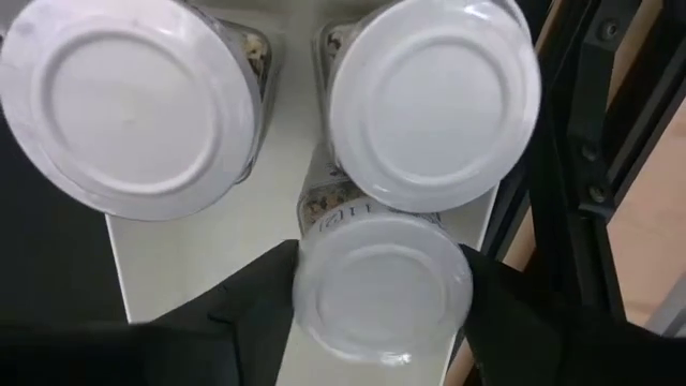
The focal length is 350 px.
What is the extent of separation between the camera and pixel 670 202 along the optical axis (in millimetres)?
228

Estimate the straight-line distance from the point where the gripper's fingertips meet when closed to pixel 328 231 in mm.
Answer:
30

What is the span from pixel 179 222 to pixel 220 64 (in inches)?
5.91

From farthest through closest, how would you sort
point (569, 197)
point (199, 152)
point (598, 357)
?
point (569, 197)
point (199, 152)
point (598, 357)

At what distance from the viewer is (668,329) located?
0.28 metres

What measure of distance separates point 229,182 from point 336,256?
0.03 m

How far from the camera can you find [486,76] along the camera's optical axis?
0.07 m

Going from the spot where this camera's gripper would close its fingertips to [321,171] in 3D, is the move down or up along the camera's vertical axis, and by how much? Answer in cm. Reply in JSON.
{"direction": "up", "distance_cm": 2.7}

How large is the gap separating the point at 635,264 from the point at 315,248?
27.5cm

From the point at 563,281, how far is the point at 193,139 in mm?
153

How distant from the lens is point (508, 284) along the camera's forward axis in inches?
3.04

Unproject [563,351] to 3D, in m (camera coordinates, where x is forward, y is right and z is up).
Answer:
(0.060, 0.038, -0.027)

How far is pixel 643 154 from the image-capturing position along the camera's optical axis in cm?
19.7

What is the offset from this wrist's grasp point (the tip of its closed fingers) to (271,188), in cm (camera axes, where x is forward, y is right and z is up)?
(8.4, -5.1, 2.2)

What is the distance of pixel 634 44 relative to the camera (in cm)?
17.9

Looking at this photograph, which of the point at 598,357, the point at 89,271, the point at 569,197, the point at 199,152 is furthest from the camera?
the point at 89,271

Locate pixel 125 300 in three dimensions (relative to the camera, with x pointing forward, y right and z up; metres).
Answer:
(0.215, -0.136, -0.066)

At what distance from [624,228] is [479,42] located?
0.774ft

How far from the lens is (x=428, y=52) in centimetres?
7.2

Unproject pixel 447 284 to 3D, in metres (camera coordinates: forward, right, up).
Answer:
(0.087, 0.026, -0.023)

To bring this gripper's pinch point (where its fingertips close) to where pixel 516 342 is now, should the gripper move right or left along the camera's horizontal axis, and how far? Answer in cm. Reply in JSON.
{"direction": "right", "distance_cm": 2.6}

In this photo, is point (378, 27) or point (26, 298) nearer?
point (378, 27)

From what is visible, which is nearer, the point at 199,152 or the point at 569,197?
the point at 199,152

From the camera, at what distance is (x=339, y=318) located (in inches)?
3.47

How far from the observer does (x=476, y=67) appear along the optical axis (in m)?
0.07

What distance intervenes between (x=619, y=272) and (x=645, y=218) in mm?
45

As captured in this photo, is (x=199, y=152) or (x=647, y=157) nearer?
(x=199, y=152)
